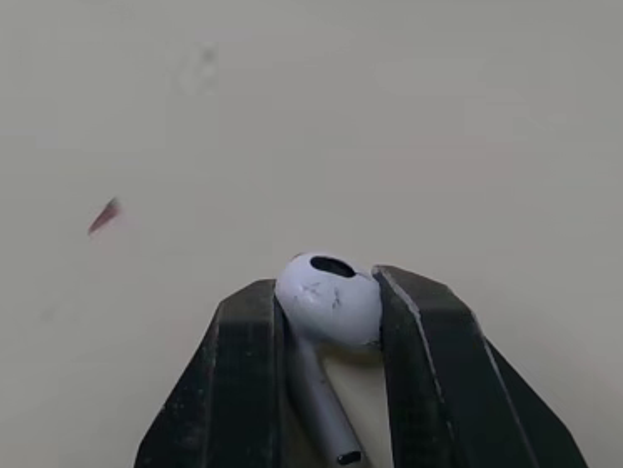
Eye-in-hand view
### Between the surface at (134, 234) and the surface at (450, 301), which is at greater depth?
The surface at (134, 234)

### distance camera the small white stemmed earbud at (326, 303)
Approx. 91 millimetres

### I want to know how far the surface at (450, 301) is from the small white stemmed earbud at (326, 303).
Approx. 18 millimetres

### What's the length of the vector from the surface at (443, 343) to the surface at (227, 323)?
Approx. 25 millimetres

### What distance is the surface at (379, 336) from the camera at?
Approx. 92 millimetres

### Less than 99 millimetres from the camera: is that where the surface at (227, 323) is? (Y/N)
Y

